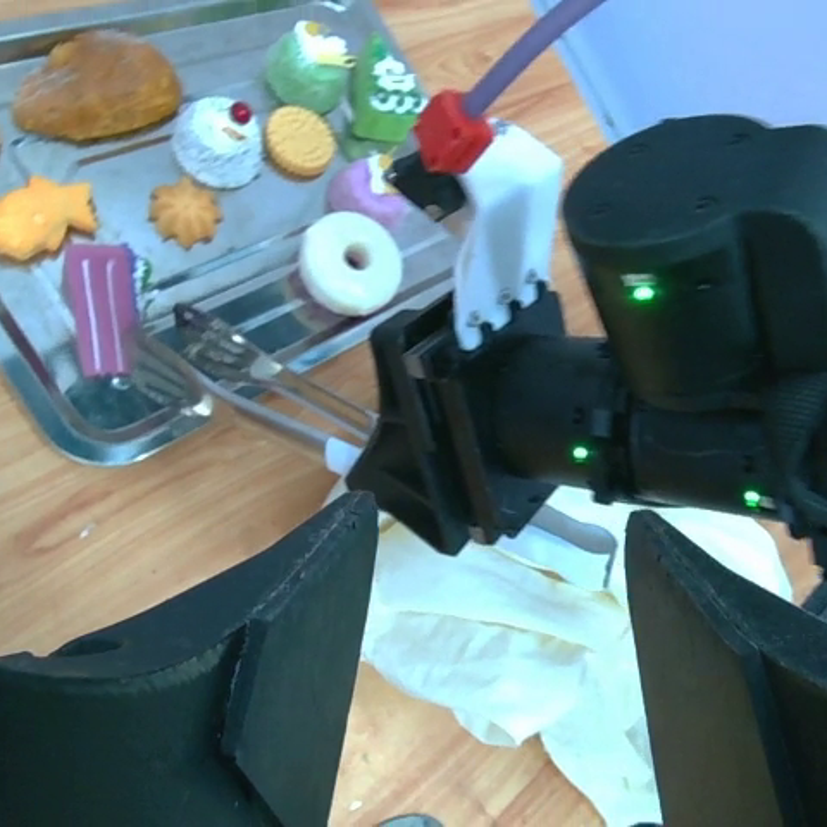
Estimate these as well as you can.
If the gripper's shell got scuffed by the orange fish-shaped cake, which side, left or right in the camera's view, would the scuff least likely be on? right
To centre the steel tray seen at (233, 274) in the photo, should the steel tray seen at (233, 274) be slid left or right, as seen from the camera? right
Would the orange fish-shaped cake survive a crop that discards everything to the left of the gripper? no
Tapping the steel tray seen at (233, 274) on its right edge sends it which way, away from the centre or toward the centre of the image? away from the centre
